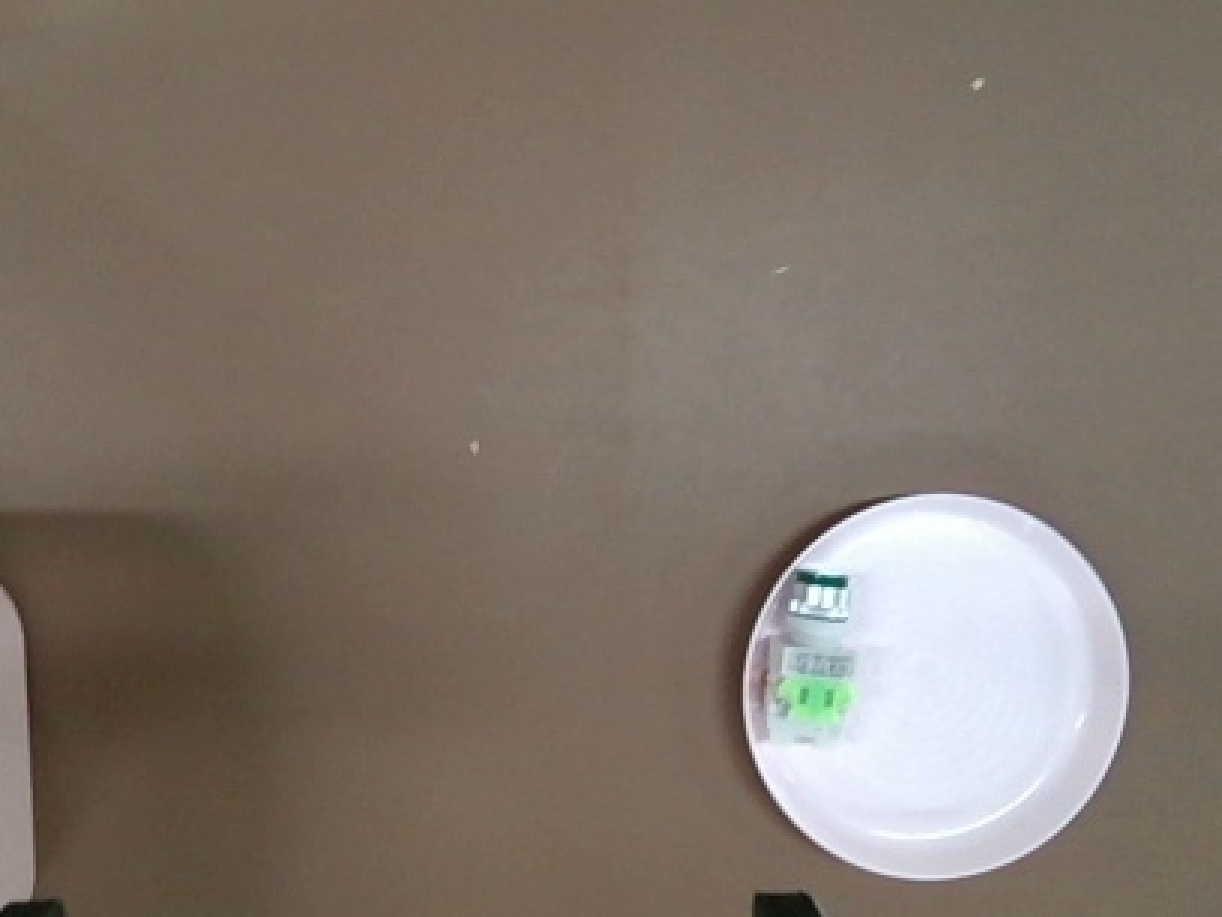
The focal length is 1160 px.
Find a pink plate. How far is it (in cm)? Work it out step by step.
Pixel: (995, 732)
Edge pixels: (935, 495), (935, 879)
Apparent size = 879 - 495 = 384 px
True size ≈ 18.6 cm
Depth = focal length * true size / apparent size = 1160 * 18.6 / 384 = 56.2 cm
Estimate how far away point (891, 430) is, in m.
0.560
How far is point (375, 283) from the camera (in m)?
0.549
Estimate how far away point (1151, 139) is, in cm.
55.5
